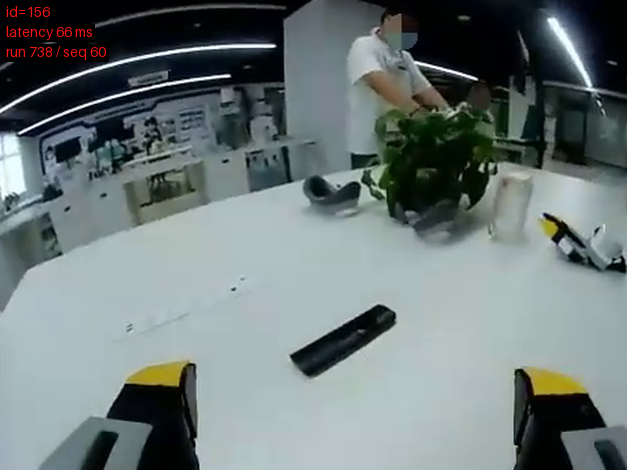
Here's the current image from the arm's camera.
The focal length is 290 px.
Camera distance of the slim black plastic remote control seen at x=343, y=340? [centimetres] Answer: 33.6 centimetres
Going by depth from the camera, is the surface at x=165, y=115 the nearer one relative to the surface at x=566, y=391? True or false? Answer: False
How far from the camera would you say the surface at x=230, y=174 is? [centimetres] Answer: 237.3 centimetres
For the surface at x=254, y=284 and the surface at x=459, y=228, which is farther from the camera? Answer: The surface at x=459, y=228
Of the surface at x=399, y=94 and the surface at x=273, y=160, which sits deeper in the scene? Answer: The surface at x=273, y=160
